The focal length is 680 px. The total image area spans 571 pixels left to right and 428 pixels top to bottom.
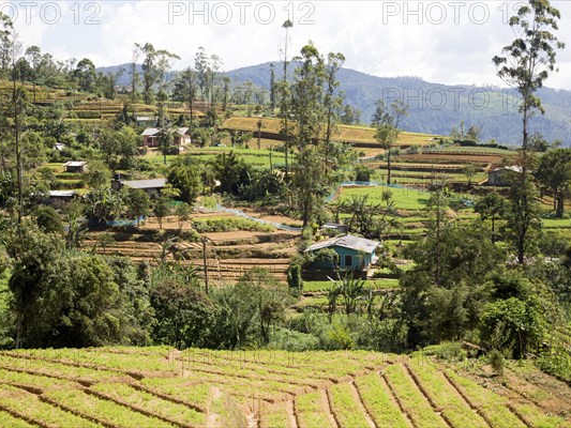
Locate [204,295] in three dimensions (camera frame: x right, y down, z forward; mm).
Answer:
(-3067, 3086, 25401)

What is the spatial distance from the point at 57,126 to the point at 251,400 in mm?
59774

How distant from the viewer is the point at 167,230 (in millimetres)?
44646

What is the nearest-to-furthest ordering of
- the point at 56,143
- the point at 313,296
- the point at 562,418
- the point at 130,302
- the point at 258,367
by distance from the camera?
the point at 562,418 < the point at 258,367 < the point at 130,302 < the point at 313,296 < the point at 56,143

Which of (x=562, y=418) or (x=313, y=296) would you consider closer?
(x=562, y=418)

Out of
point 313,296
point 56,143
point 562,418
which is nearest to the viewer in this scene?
point 562,418

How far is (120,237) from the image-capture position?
43.9 m

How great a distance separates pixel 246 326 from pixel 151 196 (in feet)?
92.3

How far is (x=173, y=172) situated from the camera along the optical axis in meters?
51.3

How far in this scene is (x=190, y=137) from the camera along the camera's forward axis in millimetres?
78498

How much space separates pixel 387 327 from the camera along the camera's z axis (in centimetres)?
2612

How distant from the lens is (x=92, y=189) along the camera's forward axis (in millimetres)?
47136

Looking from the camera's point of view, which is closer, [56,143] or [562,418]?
[562,418]

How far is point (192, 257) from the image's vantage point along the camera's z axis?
41.2 m

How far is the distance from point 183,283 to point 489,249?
12.8m

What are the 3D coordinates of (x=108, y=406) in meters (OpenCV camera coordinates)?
(-4.06, 4.42, 15.46)

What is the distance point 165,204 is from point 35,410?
29.5 meters

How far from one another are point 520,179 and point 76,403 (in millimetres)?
29262

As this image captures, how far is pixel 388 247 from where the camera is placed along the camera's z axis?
142ft

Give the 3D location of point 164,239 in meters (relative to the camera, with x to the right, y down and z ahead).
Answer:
(-7.80, 1.62, 43.43)

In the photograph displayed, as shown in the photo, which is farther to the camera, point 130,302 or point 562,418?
point 130,302

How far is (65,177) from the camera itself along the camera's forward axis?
5524 cm

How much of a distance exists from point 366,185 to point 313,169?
1635 cm
